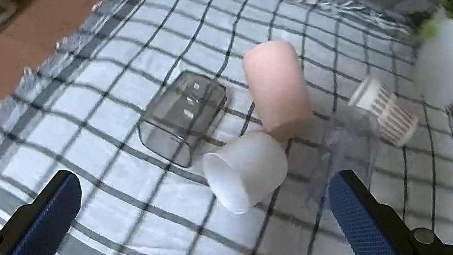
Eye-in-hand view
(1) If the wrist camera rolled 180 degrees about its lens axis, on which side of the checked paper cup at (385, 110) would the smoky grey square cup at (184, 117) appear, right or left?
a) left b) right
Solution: b
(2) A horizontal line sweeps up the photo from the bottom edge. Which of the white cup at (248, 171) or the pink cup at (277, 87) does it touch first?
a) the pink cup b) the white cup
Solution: b
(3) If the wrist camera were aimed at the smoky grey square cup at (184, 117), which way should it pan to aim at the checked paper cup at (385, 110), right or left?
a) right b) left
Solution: a
